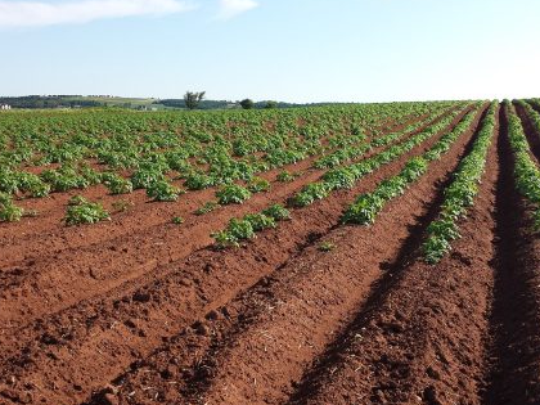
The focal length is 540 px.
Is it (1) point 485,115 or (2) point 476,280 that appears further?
(1) point 485,115

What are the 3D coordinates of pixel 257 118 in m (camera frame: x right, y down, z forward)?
(-1.29, -9.02, 58.42)

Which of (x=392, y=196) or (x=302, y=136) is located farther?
(x=302, y=136)

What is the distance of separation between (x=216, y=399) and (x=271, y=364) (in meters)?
1.19

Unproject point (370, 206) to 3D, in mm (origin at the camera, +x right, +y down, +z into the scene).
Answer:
(2773, 105, 14749)

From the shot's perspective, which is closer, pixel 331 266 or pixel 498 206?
pixel 331 266

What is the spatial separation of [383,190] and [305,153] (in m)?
13.1

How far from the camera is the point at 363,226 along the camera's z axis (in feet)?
45.3

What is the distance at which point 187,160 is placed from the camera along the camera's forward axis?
27.3 meters

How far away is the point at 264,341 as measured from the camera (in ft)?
25.6

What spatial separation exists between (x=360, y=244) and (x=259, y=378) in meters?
6.16

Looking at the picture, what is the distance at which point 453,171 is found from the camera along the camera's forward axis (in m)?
23.8

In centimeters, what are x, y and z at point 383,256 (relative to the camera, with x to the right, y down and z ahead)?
(265, 126, 1254)

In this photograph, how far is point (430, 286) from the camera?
984cm

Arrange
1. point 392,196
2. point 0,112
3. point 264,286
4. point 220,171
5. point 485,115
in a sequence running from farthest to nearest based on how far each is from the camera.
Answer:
point 0,112, point 485,115, point 220,171, point 392,196, point 264,286

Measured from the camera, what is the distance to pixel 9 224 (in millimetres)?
14499

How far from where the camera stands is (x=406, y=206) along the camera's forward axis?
55.0 feet

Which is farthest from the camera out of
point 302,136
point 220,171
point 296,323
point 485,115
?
point 485,115

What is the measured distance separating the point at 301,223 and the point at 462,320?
6.27m

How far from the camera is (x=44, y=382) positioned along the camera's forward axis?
6889 mm

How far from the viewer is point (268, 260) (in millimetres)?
11849

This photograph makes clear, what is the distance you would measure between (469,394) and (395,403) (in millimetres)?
1248

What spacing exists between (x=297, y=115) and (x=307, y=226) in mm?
50879
